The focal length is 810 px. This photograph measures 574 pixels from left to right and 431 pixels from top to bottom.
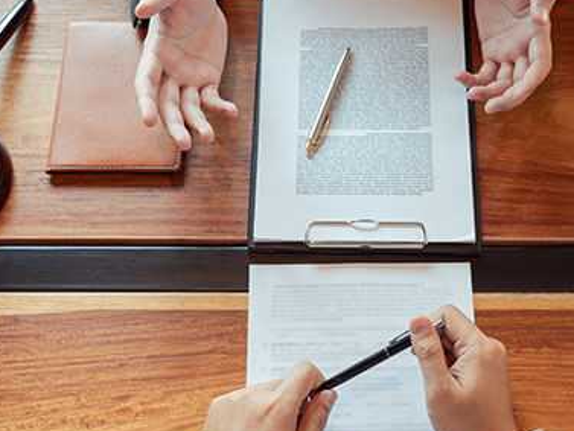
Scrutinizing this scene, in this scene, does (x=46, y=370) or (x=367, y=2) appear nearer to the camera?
(x=46, y=370)

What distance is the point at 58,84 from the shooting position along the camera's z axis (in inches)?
38.7

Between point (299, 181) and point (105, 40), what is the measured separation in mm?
310

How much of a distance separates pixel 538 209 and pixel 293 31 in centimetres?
37

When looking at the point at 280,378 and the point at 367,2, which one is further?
the point at 367,2

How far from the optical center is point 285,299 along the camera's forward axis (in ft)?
2.84

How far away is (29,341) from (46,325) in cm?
2

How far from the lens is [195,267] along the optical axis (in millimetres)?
889

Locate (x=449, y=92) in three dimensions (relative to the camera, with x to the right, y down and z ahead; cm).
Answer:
(19, -15, 96)

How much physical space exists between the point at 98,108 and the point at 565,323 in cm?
58

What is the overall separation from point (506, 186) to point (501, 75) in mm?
138

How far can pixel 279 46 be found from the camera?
39.2 inches

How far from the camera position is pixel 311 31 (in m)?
1.00

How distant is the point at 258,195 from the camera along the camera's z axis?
91cm

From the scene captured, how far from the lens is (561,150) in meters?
0.92

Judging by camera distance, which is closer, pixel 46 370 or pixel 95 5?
pixel 46 370

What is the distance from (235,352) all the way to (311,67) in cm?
36

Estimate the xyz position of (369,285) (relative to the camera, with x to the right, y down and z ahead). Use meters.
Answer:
(0.09, 0.08, 0.87)

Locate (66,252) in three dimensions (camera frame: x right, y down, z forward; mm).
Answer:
(-244, 41, 907)

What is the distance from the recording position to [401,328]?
2.77 ft

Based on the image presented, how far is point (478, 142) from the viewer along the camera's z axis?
930 mm
